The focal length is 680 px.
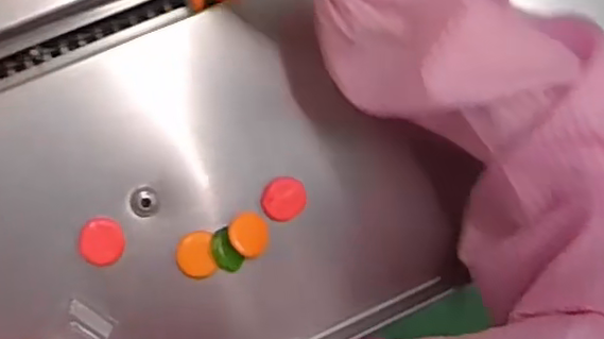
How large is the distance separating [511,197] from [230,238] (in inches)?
6.59

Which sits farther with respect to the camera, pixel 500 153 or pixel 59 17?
pixel 59 17

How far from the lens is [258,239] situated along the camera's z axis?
0.44 meters

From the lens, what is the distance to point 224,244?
43.4cm

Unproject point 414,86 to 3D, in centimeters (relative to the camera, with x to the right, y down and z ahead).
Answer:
(5.6, -4.2, 34.7)

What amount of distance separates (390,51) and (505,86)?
0.06 meters

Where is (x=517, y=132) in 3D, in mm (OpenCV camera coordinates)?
(111, -19, 364)

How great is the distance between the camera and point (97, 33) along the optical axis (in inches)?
17.94

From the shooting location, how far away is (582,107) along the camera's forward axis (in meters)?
0.35

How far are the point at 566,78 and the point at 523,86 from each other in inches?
0.78

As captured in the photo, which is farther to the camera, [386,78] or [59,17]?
[59,17]

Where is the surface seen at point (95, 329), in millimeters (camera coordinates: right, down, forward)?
(-127, 98, 413)

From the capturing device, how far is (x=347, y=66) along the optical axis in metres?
0.35

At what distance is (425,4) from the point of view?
32.0cm

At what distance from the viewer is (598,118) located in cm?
34.8

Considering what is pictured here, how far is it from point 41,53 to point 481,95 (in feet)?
0.93

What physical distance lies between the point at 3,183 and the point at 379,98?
0.25 m

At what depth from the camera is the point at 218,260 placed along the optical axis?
0.43 meters

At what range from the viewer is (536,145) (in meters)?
0.36

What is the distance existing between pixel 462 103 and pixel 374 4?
7.0cm

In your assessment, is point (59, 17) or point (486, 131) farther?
point (59, 17)
